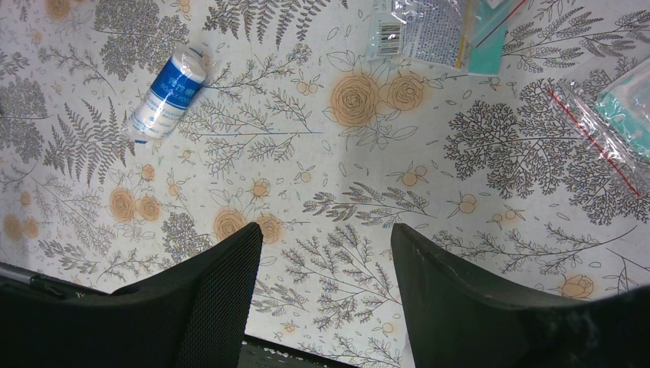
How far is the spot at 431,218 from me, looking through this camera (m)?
0.261 m
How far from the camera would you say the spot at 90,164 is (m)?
0.383 m
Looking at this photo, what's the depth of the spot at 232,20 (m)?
0.298 m
